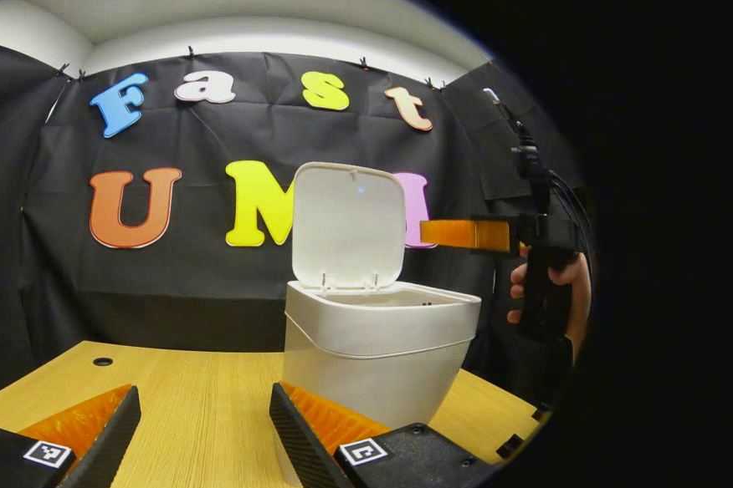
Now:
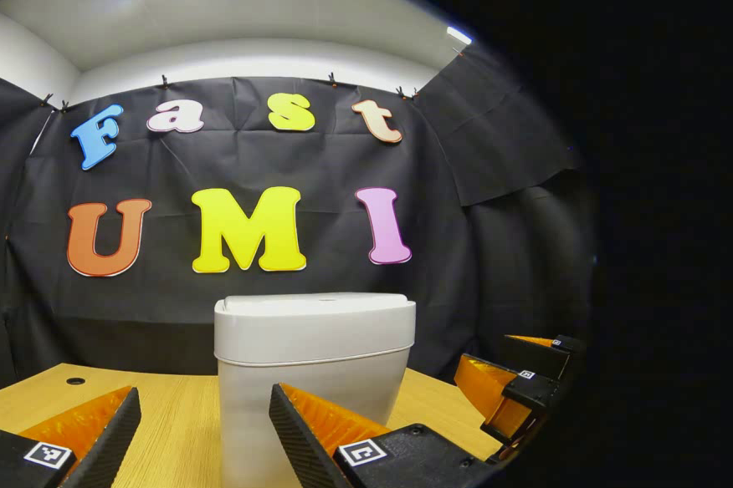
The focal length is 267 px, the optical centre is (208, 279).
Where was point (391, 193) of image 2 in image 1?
[422, 179]
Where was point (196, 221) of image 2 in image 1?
[230, 193]
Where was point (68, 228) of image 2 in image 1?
[90, 197]
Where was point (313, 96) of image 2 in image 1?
[346, 77]
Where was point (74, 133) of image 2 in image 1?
[94, 101]
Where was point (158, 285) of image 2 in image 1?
[190, 258]
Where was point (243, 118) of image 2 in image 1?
[277, 92]
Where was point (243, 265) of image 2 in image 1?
[279, 240]
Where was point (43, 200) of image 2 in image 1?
[61, 169]
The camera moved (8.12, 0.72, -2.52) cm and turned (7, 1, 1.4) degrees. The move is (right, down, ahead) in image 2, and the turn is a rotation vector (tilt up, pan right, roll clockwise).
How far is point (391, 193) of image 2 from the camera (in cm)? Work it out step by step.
Match in image 1: (422, 179)
Lens distortion: too large to triangulate
Depth by eye ≈ 69.1 cm
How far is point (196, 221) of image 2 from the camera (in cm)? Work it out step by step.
Match in image 1: (230, 193)
Lens distortion: too large to triangulate
Depth by eye ≈ 78.4 cm
